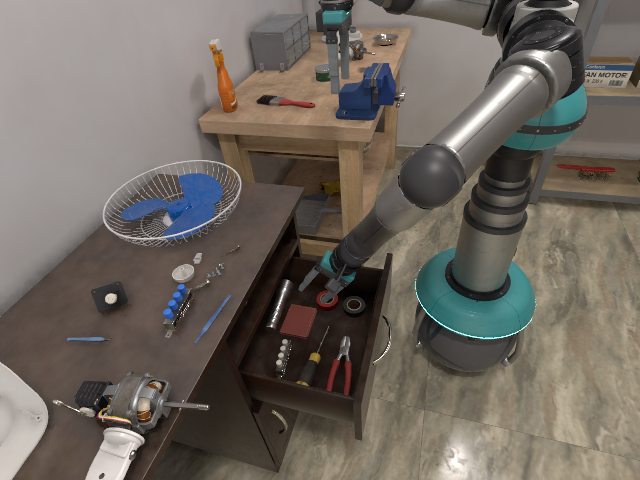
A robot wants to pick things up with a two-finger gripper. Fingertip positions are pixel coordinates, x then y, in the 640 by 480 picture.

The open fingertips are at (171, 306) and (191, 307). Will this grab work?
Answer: Yes

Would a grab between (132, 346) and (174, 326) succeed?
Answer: No

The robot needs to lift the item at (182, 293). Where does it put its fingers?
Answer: [[156, 325], [195, 304]]

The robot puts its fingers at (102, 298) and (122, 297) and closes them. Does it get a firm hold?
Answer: No

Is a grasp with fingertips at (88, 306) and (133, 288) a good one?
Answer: Yes

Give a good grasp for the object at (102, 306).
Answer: [[91, 299], [133, 295]]

